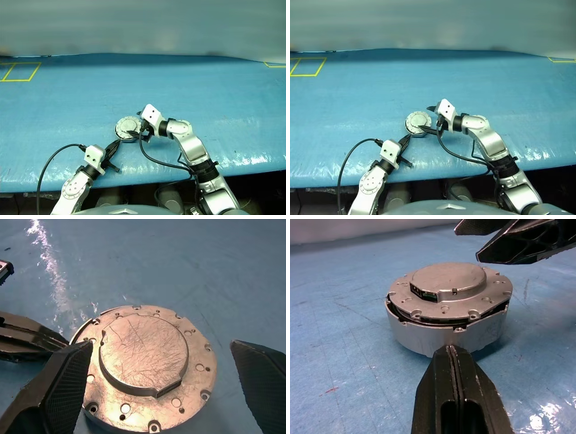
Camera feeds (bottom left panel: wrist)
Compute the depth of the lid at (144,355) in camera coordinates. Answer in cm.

The depth is 11 centimetres.

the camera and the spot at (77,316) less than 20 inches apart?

yes

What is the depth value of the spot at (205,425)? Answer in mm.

Estimated at 142 millimetres.

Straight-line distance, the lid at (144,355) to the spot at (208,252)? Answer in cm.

Best guess: 23 centimetres.

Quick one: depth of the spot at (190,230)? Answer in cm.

33 centimetres from the camera.

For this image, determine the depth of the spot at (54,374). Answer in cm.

I'd estimate 7 centimetres.

